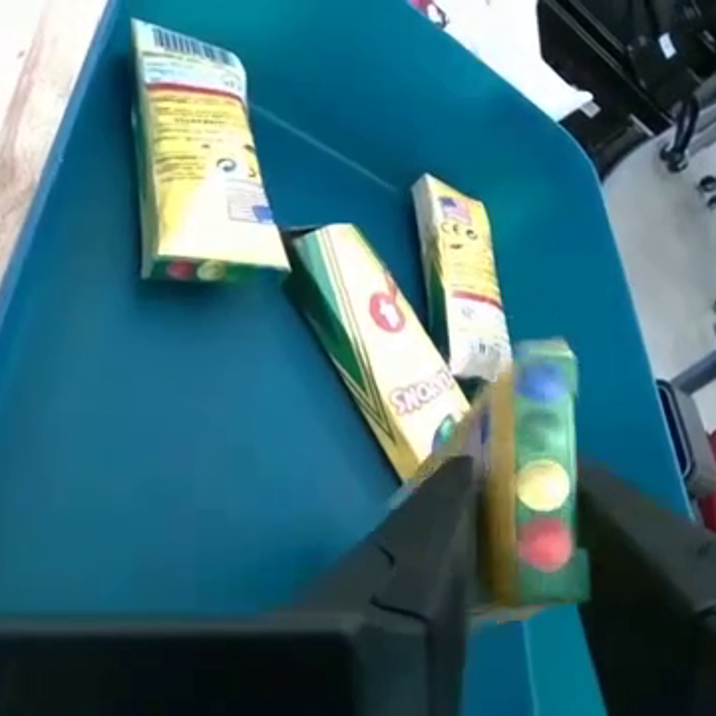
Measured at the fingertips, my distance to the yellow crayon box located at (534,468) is 2.5 centimeters.
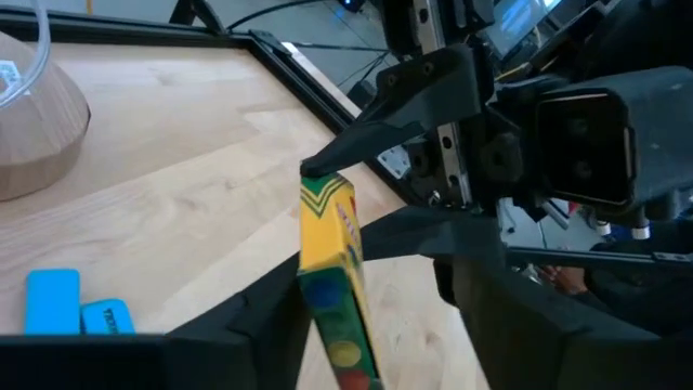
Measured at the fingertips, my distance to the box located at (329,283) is 3.6 centimeters.
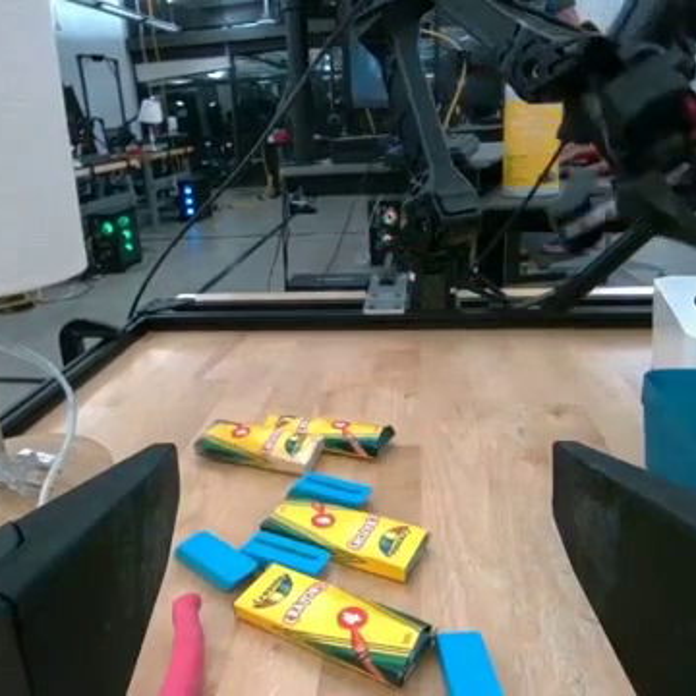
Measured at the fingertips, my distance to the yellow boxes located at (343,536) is 28.1 centimeters.
